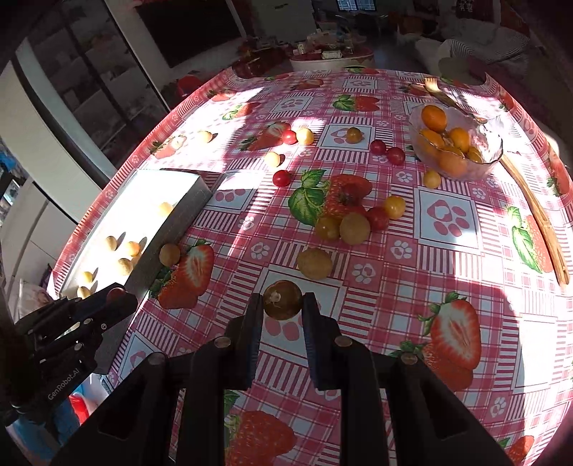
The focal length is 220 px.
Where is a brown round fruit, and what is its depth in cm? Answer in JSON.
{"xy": [281, 300], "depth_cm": 11.6}
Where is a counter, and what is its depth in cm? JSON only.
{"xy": [448, 222], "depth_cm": 16.5}
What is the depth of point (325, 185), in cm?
23.0
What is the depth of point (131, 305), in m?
0.147
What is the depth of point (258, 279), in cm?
19.3
